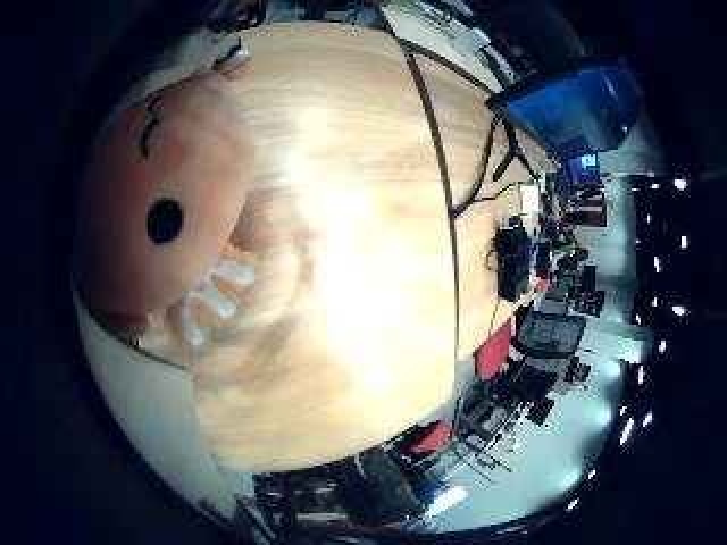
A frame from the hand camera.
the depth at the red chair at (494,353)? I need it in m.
0.888
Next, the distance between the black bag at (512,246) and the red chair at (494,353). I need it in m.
1.011
